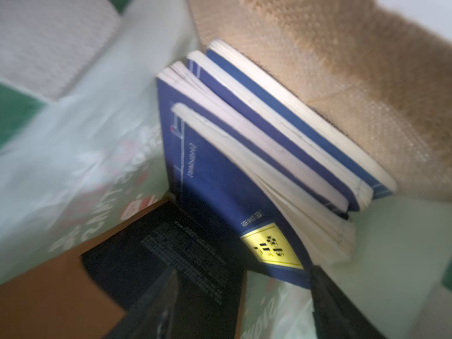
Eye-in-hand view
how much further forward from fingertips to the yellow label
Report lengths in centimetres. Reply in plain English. 4 cm more.
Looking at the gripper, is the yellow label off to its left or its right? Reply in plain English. Confirmed: right.
